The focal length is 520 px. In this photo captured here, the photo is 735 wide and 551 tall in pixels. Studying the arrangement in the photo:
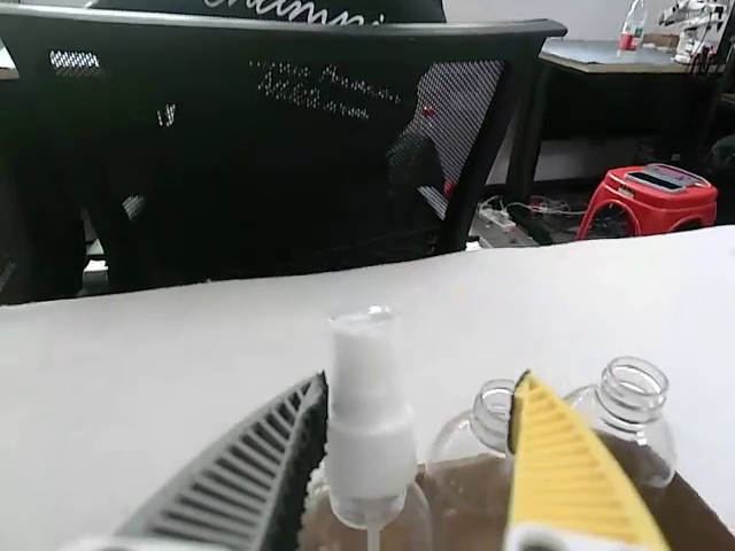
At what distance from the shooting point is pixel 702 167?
152.9 cm

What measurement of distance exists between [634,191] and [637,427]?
1.356 m

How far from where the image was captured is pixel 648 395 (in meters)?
0.169

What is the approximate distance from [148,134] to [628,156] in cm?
210.9

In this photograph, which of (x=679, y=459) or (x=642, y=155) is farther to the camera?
(x=642, y=155)

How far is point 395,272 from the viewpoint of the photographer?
42.5cm

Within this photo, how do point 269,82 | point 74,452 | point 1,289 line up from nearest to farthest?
1. point 74,452
2. point 269,82
3. point 1,289

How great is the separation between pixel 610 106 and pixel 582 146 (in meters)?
0.192

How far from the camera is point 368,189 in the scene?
0.551 m

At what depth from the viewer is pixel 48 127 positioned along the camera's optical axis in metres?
0.439

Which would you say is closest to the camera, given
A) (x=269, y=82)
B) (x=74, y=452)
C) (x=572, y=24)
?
(x=74, y=452)

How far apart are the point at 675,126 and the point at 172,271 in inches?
77.52

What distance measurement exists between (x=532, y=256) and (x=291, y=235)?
252 mm

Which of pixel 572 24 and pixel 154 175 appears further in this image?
pixel 572 24

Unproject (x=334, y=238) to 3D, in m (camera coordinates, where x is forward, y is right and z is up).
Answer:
(0.582, -0.038, 0.045)

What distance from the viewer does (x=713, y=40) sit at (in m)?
1.546

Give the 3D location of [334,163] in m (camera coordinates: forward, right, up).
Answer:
(0.508, -0.033, 0.112)

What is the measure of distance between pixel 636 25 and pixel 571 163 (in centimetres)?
58.7

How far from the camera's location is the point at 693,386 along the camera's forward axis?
12.77 inches

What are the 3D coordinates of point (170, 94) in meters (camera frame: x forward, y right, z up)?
(0.414, -0.157, 0.146)

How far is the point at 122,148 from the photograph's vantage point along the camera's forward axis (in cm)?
45.8

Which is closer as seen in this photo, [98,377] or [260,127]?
[98,377]

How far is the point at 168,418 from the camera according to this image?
285 mm
